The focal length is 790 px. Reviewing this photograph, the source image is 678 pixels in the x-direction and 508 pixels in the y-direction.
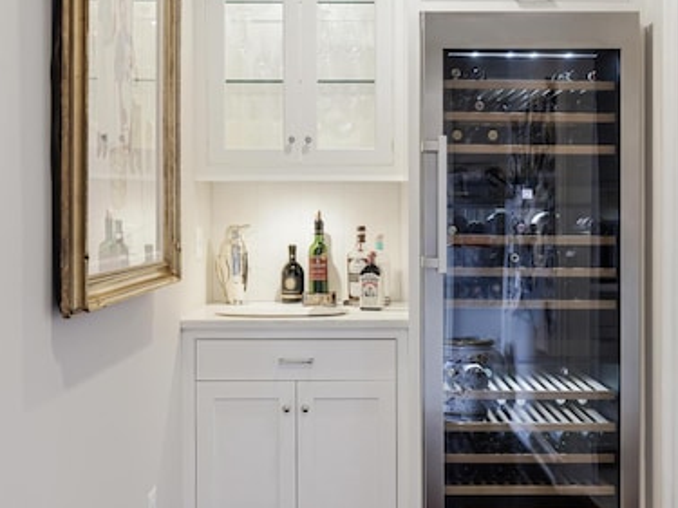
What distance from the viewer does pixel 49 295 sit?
1572 mm

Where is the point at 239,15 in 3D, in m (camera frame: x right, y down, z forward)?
(-0.38, -0.91, 2.98)

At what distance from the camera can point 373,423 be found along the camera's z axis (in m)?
2.82

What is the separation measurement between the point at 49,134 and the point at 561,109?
1.71 metres

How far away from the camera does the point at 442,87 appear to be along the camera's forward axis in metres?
2.58

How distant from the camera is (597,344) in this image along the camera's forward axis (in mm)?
2637

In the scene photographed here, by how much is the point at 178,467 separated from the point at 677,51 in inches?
83.3

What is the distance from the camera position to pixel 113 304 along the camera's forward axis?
6.05 feet

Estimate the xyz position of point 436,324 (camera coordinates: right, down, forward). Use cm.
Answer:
(33, 24, 263)

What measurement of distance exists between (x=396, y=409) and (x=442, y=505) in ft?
1.17

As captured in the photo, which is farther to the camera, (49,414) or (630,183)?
(630,183)

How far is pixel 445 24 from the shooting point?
255 centimetres

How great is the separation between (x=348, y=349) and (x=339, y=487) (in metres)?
0.49

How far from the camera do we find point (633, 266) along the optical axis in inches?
100

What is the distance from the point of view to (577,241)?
263 centimetres

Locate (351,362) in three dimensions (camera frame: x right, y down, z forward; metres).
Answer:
(0.05, 0.38, 2.81)

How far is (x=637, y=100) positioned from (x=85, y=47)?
1.73 meters

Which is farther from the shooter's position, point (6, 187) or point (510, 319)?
point (510, 319)

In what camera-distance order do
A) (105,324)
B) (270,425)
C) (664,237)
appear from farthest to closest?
(270,425), (664,237), (105,324)

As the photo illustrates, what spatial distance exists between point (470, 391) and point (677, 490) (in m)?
0.71

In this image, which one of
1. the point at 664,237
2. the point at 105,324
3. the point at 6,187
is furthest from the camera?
the point at 664,237

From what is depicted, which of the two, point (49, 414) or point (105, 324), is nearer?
point (49, 414)

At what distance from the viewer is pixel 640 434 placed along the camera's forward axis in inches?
102
